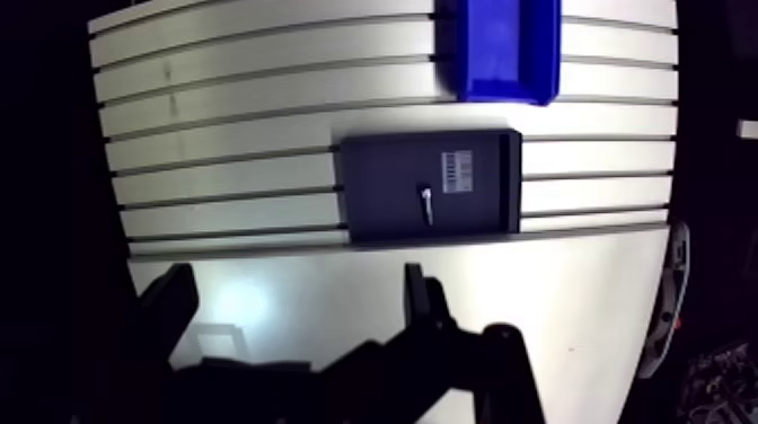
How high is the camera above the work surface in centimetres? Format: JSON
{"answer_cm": 51.0}
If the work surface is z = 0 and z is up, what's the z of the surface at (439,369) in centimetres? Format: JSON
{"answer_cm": 41.0}
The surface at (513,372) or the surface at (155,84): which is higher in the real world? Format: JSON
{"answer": "surface at (513,372)"}
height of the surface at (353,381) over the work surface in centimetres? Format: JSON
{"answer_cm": 43.2}
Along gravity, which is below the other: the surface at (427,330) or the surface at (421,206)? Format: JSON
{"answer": "surface at (421,206)"}
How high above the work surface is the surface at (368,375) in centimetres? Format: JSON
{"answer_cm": 43.0}
